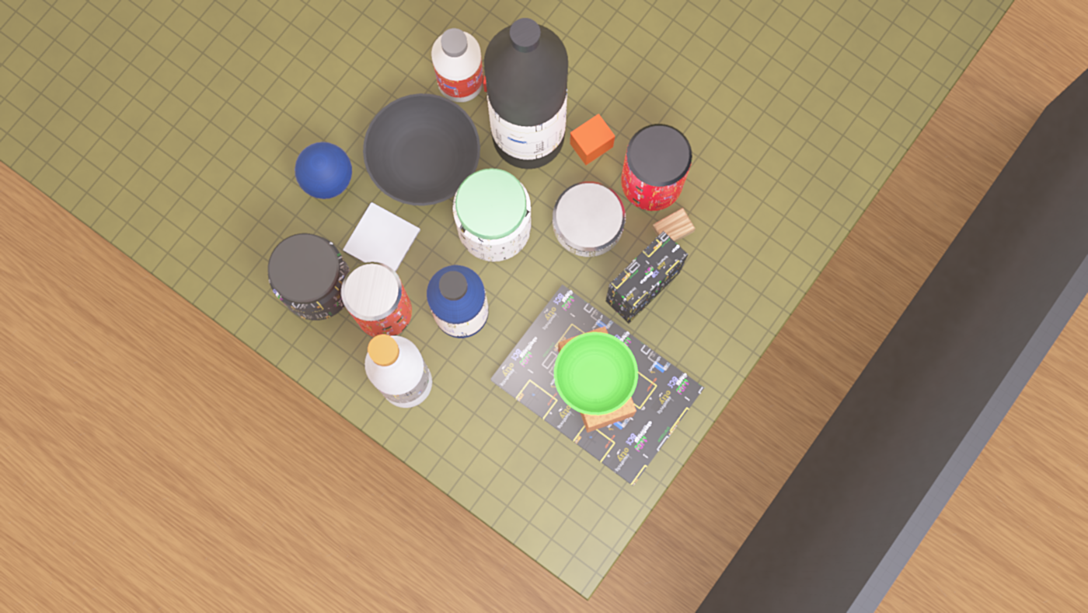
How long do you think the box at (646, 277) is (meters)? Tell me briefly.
0.11 m end to end.
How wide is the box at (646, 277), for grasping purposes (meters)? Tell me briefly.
I'd say 0.05 m.
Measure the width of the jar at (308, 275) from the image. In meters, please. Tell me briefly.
It's about 0.11 m across.
